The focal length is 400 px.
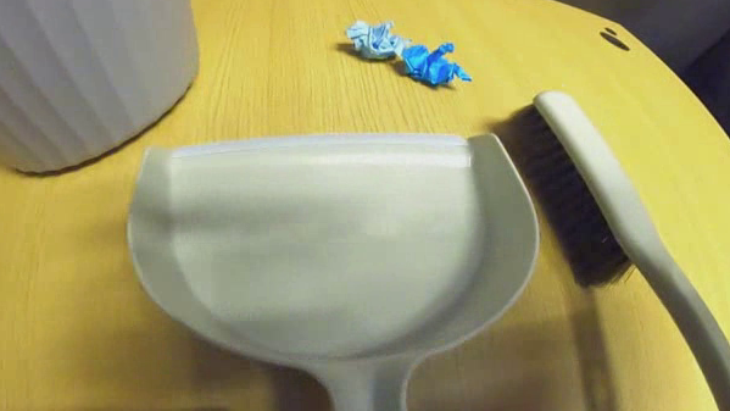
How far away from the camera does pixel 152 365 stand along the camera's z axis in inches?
6.01

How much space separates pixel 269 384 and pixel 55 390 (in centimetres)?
12.3

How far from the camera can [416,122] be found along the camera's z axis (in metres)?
0.26

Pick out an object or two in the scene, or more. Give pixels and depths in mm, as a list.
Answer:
- dustpan (334,243): 192 mm

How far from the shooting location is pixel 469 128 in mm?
265

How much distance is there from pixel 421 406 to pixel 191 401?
0.361 feet

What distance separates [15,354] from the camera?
140mm

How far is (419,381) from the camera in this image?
0.17m

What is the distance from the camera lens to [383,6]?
1.191 feet

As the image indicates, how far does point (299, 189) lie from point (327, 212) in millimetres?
20

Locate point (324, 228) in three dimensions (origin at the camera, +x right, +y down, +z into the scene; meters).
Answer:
(-0.020, 0.013, 0.194)

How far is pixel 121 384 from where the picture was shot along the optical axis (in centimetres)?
14.4

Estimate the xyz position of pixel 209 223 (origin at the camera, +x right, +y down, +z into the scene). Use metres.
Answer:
(-0.078, 0.008, 0.185)

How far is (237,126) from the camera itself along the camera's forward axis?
0.797ft

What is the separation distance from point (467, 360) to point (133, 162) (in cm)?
23.8
